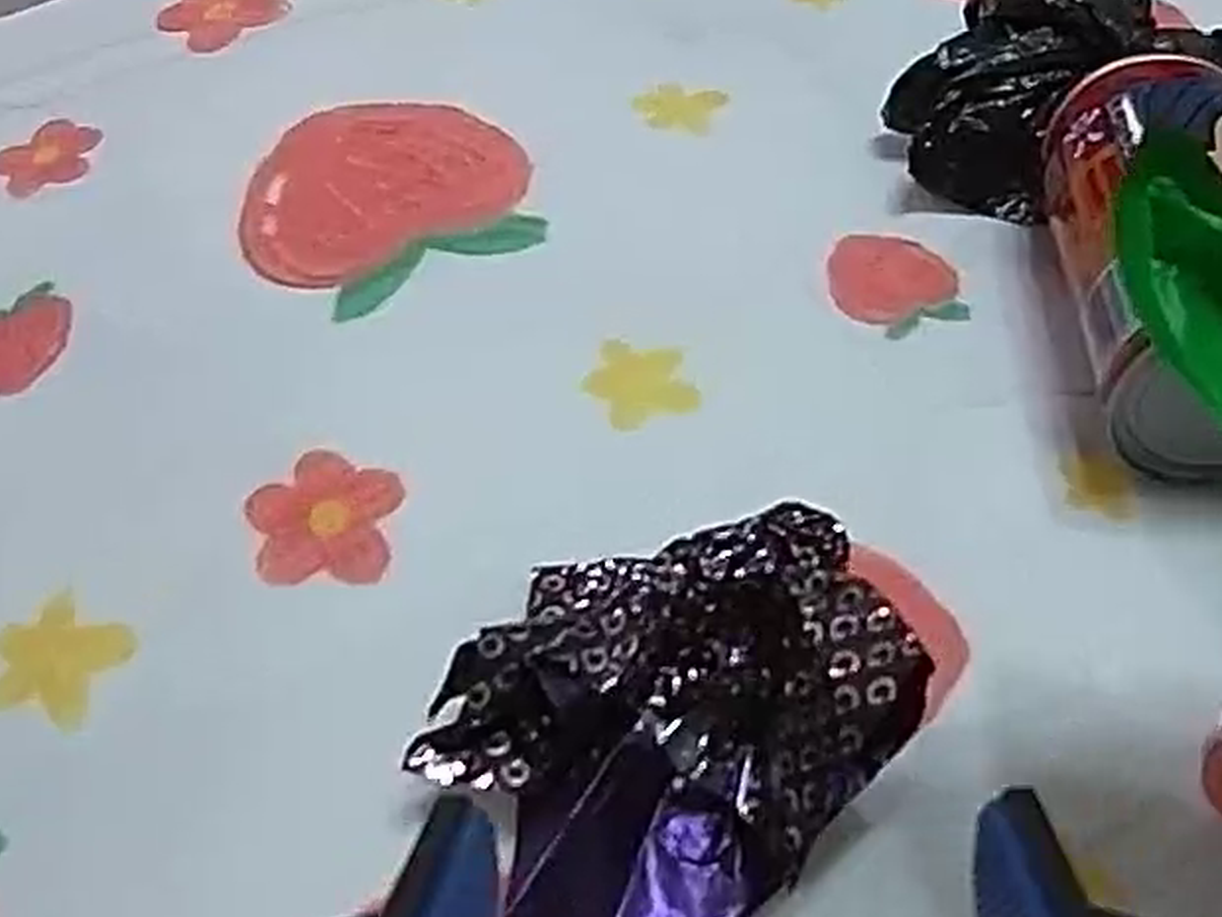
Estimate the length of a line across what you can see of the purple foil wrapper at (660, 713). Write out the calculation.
Physical span ≈ 6.9 cm
Edges: (558, 564), (780, 888)
Span in pixels = √((780 − 558)² + (888 − 564)²) = 393 px
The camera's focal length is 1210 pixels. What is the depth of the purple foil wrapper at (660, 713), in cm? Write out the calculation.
Depth = focal length × physical span / span in pixels = 1210 × 6.9 / 393 = 21.2 cm
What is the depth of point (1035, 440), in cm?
27.3
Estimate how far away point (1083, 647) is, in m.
0.243
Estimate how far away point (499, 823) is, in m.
0.208
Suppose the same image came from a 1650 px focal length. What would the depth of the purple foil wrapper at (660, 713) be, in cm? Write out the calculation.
Depth = focal length × physical span / span in pixels = 1650 × 6.9 / 393 = 29.0 cm
